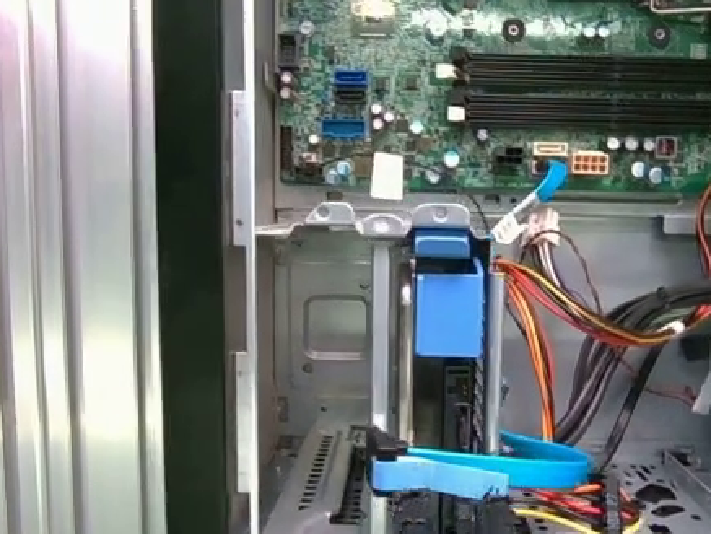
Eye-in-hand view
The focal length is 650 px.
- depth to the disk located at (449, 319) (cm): 20.6
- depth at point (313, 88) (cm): 34.7
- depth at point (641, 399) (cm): 36.1
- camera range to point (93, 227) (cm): 38.1
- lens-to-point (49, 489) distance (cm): 39.5
